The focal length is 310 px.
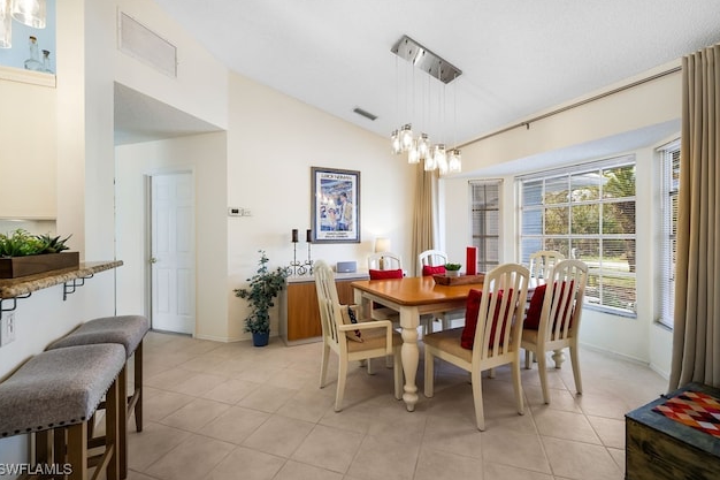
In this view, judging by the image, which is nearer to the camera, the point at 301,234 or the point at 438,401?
the point at 438,401

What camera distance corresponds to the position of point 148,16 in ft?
9.00

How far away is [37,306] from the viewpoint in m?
1.53

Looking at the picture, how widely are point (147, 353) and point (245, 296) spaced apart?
112 centimetres

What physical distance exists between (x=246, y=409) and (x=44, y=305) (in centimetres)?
135

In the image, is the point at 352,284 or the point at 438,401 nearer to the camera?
the point at 438,401

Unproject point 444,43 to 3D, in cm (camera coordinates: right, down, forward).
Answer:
(66, -154, 242)

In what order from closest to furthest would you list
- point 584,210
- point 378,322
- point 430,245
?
point 378,322 → point 584,210 → point 430,245

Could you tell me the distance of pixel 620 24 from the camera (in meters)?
1.96

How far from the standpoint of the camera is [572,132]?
2.88 metres

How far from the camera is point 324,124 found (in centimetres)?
425

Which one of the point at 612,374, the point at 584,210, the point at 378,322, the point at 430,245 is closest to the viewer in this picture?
the point at 378,322

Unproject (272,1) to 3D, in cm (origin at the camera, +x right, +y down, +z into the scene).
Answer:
(-71, -192, 251)

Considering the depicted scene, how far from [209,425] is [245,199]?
2.43 metres

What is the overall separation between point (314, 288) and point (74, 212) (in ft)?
7.33

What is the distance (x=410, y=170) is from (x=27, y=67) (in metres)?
4.15

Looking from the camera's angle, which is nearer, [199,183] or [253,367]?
[253,367]

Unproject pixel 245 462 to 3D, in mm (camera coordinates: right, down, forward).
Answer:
(-630, 1223, 1724)

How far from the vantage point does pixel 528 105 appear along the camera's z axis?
3105mm

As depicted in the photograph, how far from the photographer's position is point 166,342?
12.1ft

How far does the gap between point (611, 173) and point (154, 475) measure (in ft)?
14.9

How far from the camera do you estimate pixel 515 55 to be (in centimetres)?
242

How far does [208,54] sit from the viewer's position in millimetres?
3414
